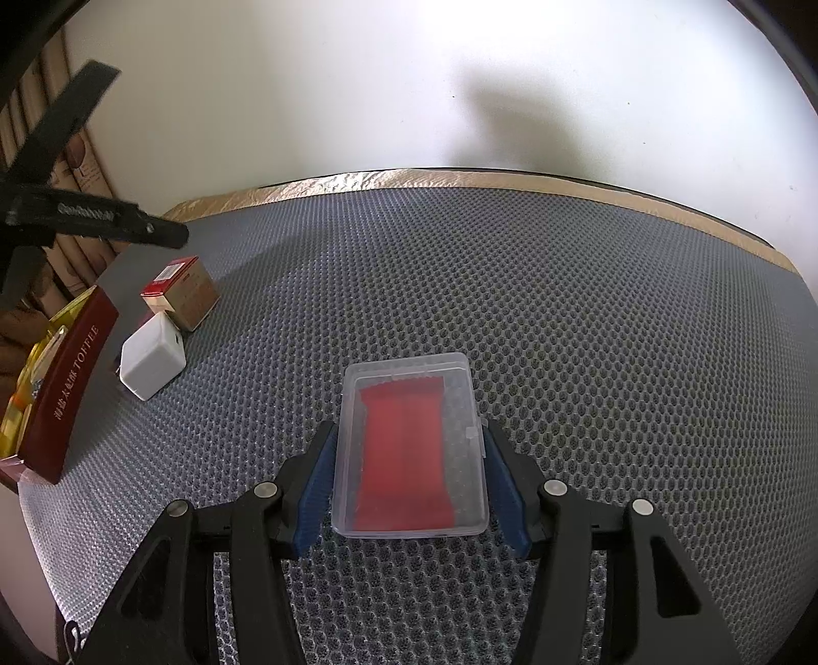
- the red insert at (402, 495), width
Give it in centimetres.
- Best guess: 2.7 centimetres.
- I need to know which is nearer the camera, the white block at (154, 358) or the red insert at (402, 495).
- Closer: the red insert
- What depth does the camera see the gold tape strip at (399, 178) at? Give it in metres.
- Somewhere near 0.321 metres.
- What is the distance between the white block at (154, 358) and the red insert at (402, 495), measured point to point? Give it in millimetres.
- About 183 millimetres.
